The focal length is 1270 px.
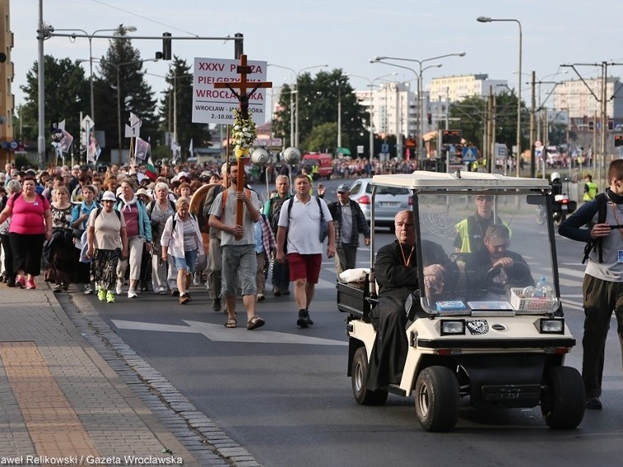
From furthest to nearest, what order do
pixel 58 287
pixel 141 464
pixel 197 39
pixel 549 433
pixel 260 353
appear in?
pixel 197 39 > pixel 58 287 > pixel 260 353 > pixel 549 433 > pixel 141 464

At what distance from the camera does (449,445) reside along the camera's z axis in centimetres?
819

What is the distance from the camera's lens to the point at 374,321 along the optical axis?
927 centimetres

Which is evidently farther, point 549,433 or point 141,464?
point 549,433

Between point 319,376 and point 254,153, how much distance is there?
60.4ft

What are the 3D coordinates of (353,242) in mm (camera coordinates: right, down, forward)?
(555, 114, 16714)

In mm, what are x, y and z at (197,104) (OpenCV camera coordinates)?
(-1782, -2020, 19738)

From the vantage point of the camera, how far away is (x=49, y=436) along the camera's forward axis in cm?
795

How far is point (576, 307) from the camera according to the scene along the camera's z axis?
55.3 ft

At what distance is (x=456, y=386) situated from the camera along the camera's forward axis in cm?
840

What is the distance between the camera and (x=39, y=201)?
18353 millimetres

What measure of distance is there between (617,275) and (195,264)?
9.39m

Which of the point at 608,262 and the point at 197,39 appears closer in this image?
the point at 608,262

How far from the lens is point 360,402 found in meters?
9.59

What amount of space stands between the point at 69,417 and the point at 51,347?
3747 millimetres

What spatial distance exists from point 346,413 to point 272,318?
6.28m

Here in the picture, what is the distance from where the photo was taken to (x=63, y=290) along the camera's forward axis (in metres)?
18.5

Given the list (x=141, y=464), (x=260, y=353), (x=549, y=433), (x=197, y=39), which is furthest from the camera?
(x=197, y=39)

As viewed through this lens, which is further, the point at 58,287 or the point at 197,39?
the point at 197,39

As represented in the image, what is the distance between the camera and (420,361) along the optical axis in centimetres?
866

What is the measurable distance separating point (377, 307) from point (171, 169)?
4029 centimetres

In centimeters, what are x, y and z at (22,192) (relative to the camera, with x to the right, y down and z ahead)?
(-419, -59, 1839)

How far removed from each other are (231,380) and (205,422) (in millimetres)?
1901
